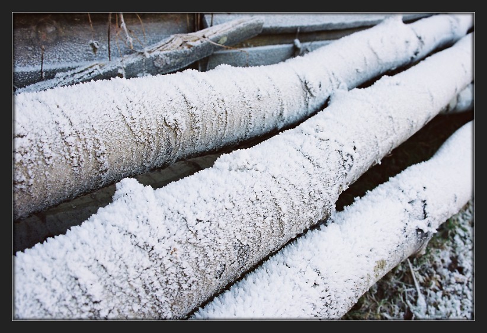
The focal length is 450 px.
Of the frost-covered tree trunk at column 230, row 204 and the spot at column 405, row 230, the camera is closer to the frost-covered tree trunk at column 230, row 204.
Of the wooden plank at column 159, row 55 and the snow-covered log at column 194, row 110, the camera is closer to the snow-covered log.
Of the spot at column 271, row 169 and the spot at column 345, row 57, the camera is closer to the spot at column 271, row 169.
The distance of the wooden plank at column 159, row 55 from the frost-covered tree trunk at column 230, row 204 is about 42.1 centimetres.
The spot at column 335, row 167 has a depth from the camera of 81.9 centimetres.
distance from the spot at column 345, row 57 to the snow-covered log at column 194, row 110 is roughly 46.1 centimetres
